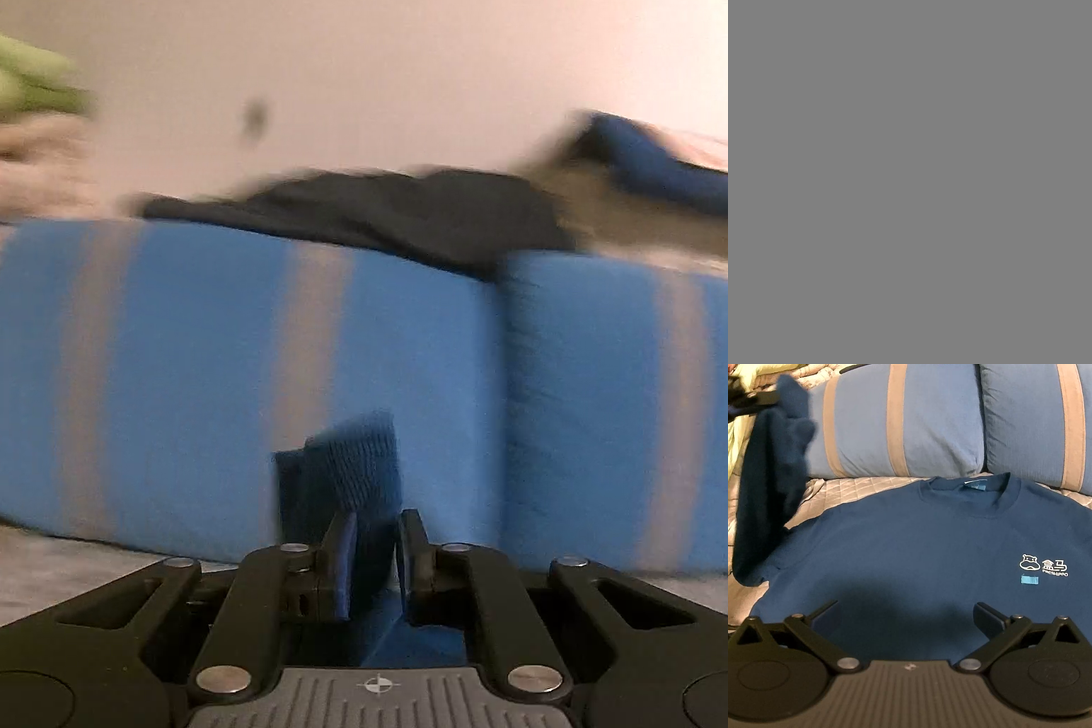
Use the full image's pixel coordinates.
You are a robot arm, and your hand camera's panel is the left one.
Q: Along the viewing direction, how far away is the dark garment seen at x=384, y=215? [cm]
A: 50.4 cm
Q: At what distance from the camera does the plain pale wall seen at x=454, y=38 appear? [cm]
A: 68.0 cm
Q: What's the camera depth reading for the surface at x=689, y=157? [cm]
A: 47.3 cm
